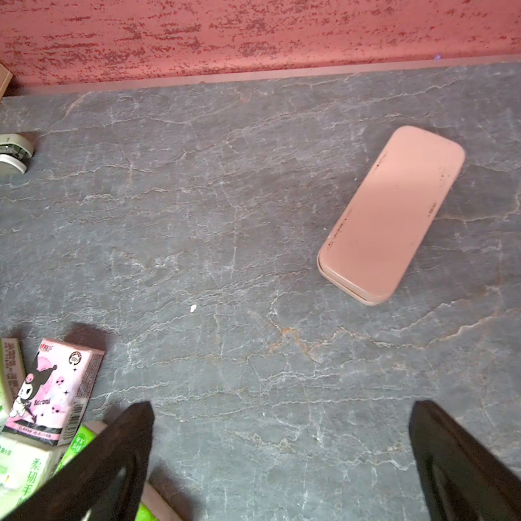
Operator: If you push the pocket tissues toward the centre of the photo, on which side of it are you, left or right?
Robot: Left.
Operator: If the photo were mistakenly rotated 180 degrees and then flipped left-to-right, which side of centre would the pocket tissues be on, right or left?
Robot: Left.
